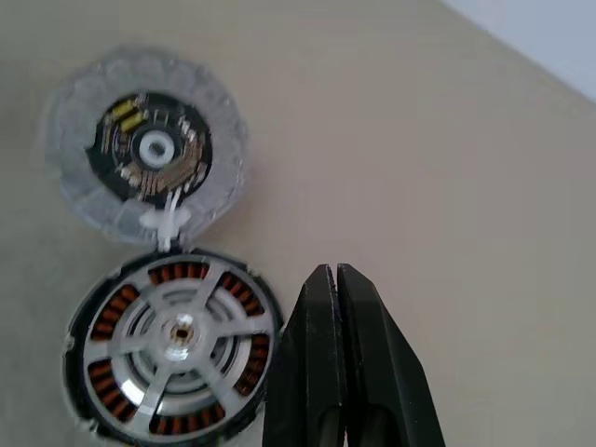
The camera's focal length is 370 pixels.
[INFO] the lid at x=147, y=150 to the spoked rotor at x=174, y=337 straight line: 9 cm
[INFO] estimated depth of the round motor housing at x=79, y=373: 14 cm
[INFO] less depth (the spot at pixel x=331, y=352 vs the lid at x=147, y=150): the spot at pixel x=331, y=352
[INFO] direct distance the round motor housing at x=79, y=373–the spot at pixel x=129, y=180: 8 cm
